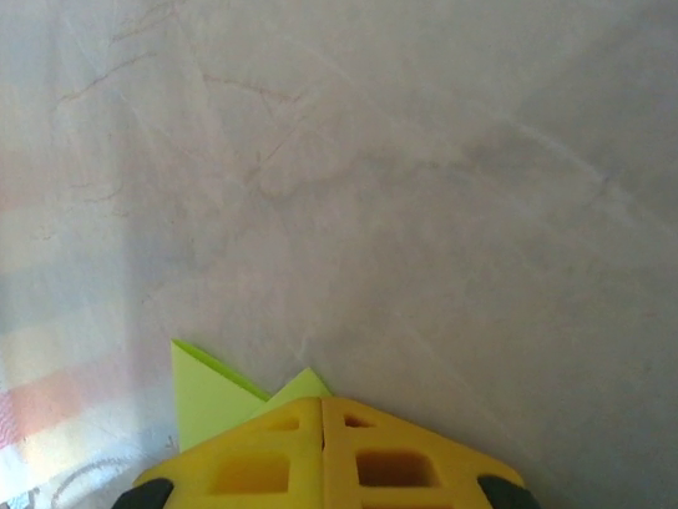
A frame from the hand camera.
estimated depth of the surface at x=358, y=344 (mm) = 86
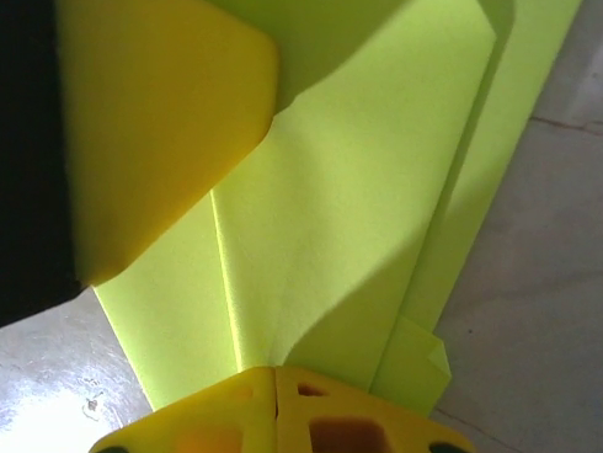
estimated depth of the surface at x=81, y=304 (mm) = 109
